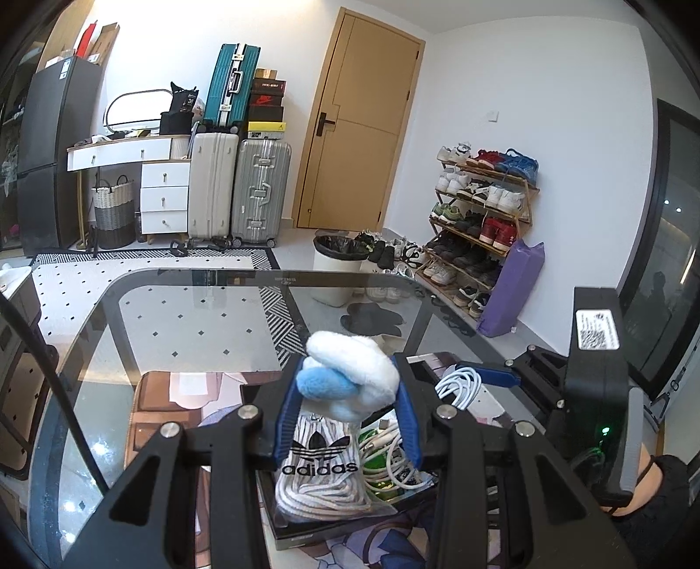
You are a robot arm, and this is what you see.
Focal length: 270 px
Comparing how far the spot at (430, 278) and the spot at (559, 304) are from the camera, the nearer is the spot at (559, 304).
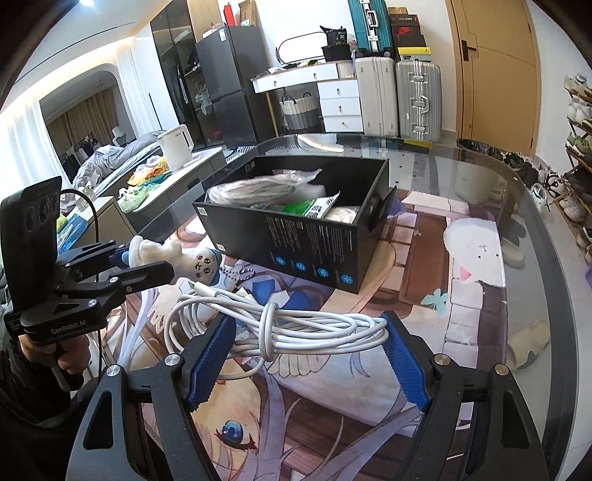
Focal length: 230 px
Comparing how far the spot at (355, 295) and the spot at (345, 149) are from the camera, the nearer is the spot at (355, 295).
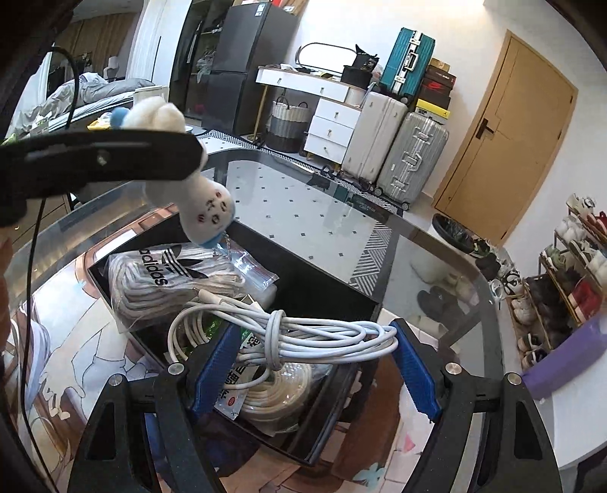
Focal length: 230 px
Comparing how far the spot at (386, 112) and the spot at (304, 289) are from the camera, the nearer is the spot at (304, 289).
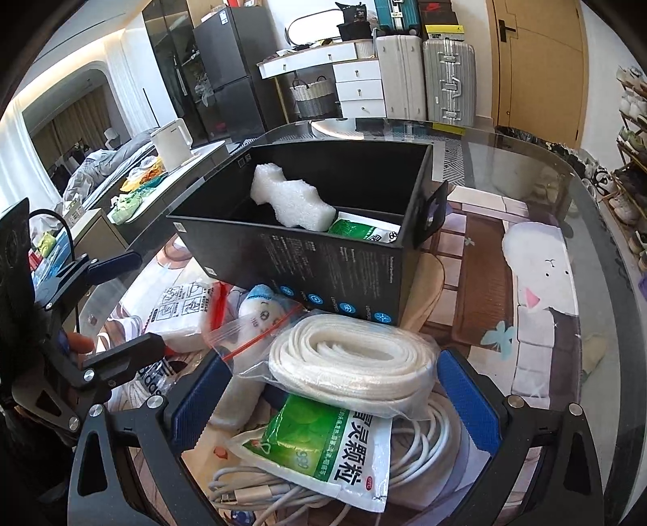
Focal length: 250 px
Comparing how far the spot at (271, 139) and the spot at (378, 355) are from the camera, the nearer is the spot at (378, 355).
